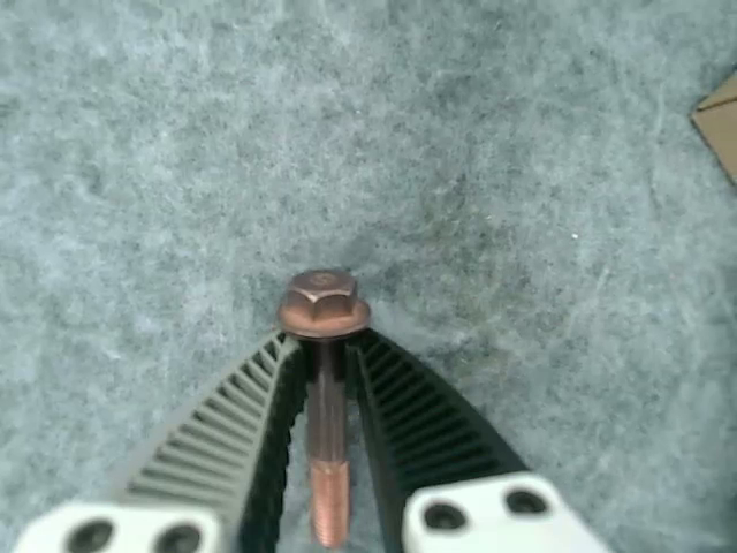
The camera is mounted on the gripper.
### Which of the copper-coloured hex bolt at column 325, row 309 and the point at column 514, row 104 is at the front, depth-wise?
The copper-coloured hex bolt at column 325, row 309

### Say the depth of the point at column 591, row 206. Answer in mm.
About 156 millimeters

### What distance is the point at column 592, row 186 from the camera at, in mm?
About 156 millimeters

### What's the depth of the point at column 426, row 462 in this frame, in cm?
About 8.5 centimeters

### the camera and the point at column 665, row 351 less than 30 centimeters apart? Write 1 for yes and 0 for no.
1

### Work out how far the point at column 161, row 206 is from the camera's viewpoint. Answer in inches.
About 5.2 inches

